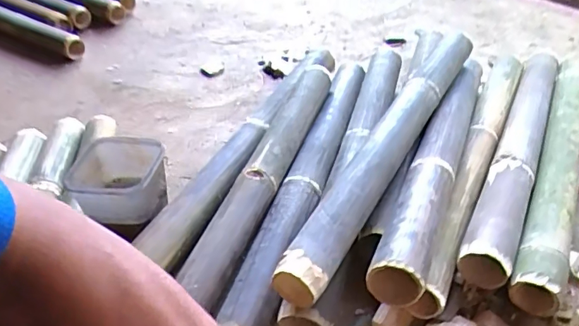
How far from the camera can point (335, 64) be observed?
103.5cm

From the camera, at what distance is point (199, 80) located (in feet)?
3.545

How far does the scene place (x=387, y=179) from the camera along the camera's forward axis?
0.668 meters

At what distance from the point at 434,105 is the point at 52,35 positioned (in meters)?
0.888

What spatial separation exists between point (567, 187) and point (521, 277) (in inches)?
7.21

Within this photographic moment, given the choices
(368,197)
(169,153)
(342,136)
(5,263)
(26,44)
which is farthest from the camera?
(26,44)

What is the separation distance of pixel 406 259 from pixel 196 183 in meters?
0.352

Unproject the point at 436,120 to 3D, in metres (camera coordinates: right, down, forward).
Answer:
(0.229, -0.066, 0.768)

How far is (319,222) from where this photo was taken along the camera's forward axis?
58.1cm

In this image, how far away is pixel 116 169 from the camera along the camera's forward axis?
73.2cm

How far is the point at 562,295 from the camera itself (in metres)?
0.602

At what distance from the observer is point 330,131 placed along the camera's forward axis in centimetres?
81.9

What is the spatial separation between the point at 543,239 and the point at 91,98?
87.4cm

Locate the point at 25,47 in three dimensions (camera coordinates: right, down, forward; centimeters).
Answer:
(-61.7, -27.0, 115.0)

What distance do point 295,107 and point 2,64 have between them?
0.761m

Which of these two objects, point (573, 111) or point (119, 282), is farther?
point (573, 111)

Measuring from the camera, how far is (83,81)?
3.656 feet

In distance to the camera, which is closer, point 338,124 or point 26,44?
point 338,124

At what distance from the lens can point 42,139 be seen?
32.67 inches

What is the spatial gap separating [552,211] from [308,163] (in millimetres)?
345

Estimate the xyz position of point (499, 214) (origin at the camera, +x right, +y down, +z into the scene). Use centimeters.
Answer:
(27.3, 6.7, 64.0)

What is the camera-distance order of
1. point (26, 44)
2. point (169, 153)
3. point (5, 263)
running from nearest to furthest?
point (5, 263) < point (169, 153) < point (26, 44)

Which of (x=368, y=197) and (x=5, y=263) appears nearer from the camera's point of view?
(x=5, y=263)
